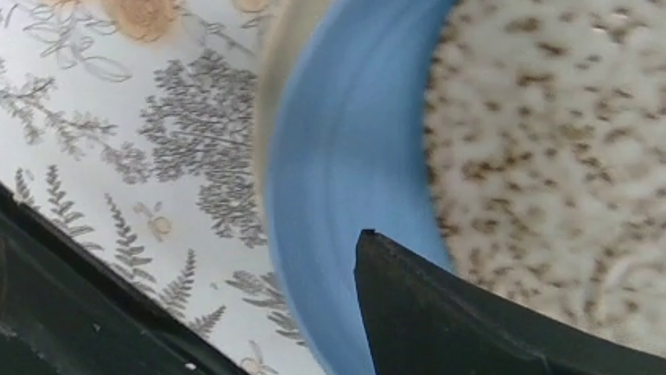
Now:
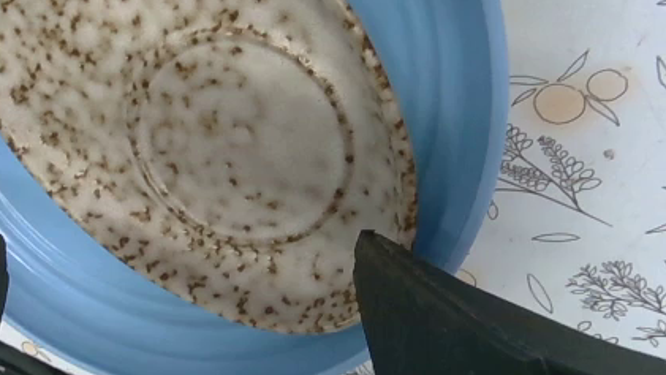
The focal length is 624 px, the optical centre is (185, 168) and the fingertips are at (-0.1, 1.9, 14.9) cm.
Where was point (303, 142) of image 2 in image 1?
out of view
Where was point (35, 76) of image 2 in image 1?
[513, 162]
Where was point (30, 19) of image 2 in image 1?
[555, 108]
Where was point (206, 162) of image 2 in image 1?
out of view
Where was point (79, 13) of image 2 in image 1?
[631, 127]
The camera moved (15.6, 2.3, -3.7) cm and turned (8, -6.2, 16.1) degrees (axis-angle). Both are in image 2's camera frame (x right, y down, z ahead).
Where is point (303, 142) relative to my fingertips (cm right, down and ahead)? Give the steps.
Match in image 1: out of view, so can't triangulate
Depth ≈ 17.0 cm
Right of the camera = (x - centre x) * depth / focal length = (303 - 185) * 17.0 / 624 = 3.2 cm
Down from the camera = (y - centre y) * depth / focal length = (142 - 168) * 17.0 / 624 = -0.7 cm
Offset = (right, down, depth) - fingertips = (3.2, -0.7, 17.0) - (-0.1, 1.9, 14.9) = (3.3, -2.6, 2.1) cm
Is that point where the fingertips would close? no
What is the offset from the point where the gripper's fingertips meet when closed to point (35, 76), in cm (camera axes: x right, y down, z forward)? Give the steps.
Match in image 1: (513, 162)
Lens distortion: small
Corrected for the turn = (513, 162) rotated by (-8, 6.2, -16.1) degrees = (600, 144)
Disparity in x = 600 - 35 = 565 px
Pixels from centre = 600 - 185 = 415 px
Depth = (focal length * move right - pixels from centre * move ahead) / disparity = (624 * 15.6 - 415 * (-3.7)) / 565 = (9734.4 - (-1535.5)) / 565 = 11269.9 / 565 = 19.9 cm
Right of the camera = (x - centre x) * depth / focal length = (35 - 185) * 19.9 / 624 = -4.8 cm
Down from the camera = (y - centre y) * depth / focal length = (76 - 168) * 19.9 / 624 = -2.9 cm
Offset = (right, down, depth) - fingertips = (-4.8, -2.9, 19.9) - (-0.1, 1.9, 14.9) = (-4.7, -4.8, 5.0) cm
Is that point where the fingertips would close? no
